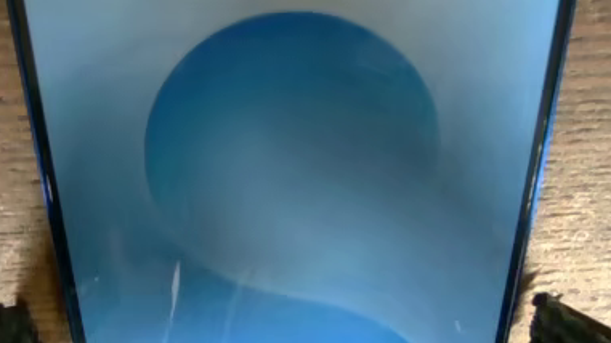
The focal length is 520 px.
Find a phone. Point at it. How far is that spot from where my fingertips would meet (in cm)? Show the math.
Where the fingertips would meet: pixel (283, 332), depth ~ 9.5 cm
Phone: pixel (292, 16), depth ~ 7.4 cm
Ahead = object depth - fingertip depth = 7.4 - 9.5 = -2.1 cm
Right of the fingertips ~ 0.2 cm
Down from the fingertips ~ -5.2 cm
Total distance = sqrt(ahead**2 + right**2 + down**2) = sqrt((-2.1)**2 + 0.2**2 + (-5.2)**2) = 5.6 cm
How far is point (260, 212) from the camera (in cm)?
8.4
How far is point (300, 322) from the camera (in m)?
0.092
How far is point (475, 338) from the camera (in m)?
0.097
